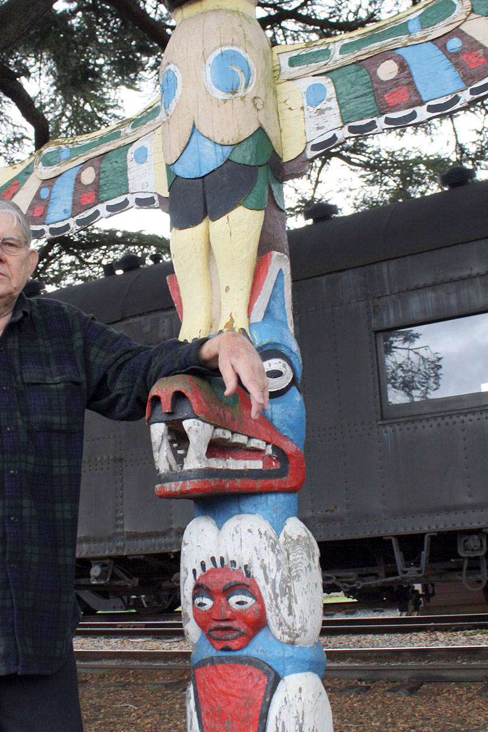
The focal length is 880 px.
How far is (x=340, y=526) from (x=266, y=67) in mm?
3875

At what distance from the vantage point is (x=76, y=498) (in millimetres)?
2173

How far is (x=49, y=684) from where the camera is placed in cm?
201

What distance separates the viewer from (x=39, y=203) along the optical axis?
12.8 ft

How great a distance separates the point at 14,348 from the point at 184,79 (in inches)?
49.4

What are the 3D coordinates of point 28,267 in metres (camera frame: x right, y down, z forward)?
(-0.56, -0.26, 2.25)

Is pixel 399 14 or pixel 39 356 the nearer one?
pixel 39 356

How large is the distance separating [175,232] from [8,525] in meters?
1.28

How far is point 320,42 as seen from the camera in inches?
130

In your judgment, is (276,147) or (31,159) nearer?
(276,147)

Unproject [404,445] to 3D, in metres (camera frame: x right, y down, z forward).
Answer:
(1.09, 0.54, 6.07)

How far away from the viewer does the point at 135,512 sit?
284 inches

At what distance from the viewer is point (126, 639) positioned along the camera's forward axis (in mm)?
10170

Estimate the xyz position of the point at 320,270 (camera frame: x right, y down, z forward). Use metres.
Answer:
(0.57, -0.71, 6.61)

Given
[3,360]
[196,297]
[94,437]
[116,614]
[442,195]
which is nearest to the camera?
[3,360]

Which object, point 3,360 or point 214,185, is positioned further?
point 214,185

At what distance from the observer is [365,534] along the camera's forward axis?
612cm

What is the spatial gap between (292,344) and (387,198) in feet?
26.4

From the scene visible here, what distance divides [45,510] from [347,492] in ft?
14.2

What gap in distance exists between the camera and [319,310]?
6.56 meters

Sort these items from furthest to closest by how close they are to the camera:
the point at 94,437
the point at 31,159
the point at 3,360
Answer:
the point at 94,437
the point at 31,159
the point at 3,360

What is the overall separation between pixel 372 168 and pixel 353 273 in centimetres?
411

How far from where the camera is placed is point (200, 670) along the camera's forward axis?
2.44 metres
